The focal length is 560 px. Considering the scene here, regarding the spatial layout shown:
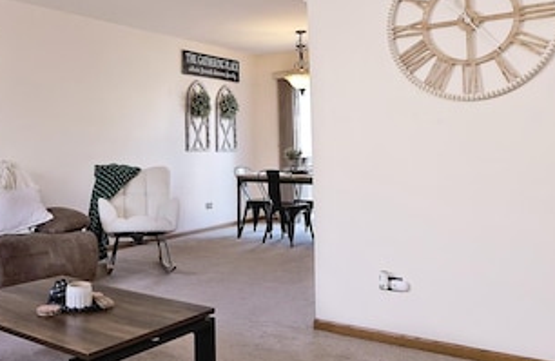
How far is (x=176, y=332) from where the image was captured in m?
2.25

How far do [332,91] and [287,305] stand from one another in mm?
1475

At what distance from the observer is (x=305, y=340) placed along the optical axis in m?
3.16

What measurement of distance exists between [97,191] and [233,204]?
287cm

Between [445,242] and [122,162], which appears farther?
[122,162]

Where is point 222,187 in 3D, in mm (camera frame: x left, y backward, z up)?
(764, -7463, -93)

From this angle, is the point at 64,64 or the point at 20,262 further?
the point at 64,64

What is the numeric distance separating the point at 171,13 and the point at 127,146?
147 centimetres

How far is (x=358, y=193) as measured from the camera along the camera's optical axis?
3243mm

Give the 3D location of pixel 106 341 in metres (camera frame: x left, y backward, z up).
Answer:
(0.62, -1.97, -0.58)

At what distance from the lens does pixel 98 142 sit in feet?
18.1

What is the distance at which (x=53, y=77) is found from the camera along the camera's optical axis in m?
5.00

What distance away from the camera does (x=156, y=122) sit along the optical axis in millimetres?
6260

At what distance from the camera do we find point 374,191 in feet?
10.5

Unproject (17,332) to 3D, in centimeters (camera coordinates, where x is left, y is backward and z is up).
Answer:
(100, -206, -59)

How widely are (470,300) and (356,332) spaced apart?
64 cm

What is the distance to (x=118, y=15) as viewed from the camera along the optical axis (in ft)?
17.3

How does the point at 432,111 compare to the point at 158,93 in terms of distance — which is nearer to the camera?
the point at 432,111

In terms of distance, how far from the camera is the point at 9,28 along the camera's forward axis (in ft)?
15.1

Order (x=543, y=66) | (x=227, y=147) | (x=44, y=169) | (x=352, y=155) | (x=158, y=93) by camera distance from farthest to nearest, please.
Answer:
(x=227, y=147) > (x=158, y=93) > (x=44, y=169) > (x=352, y=155) > (x=543, y=66)

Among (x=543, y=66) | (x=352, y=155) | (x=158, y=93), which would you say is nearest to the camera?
(x=543, y=66)

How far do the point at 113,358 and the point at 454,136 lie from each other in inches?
77.8

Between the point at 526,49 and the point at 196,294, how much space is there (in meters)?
2.57
